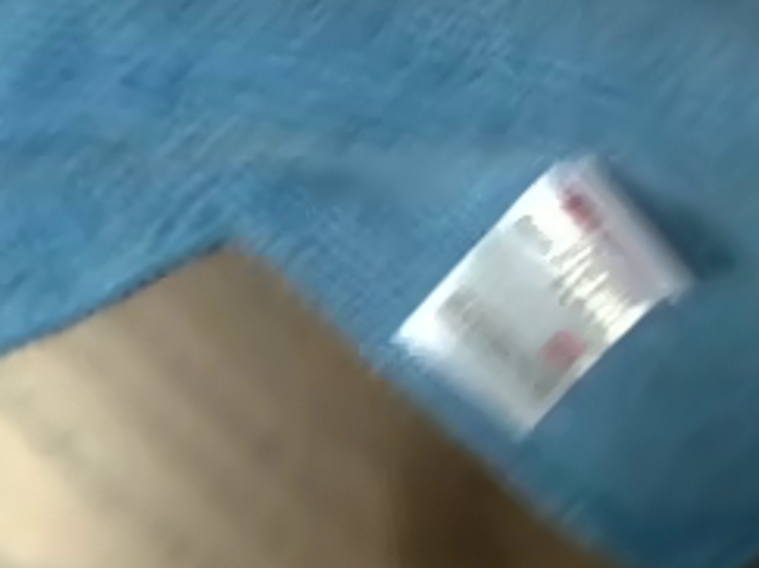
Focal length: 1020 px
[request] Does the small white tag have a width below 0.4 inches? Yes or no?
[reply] No
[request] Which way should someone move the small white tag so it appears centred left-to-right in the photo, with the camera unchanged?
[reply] Left
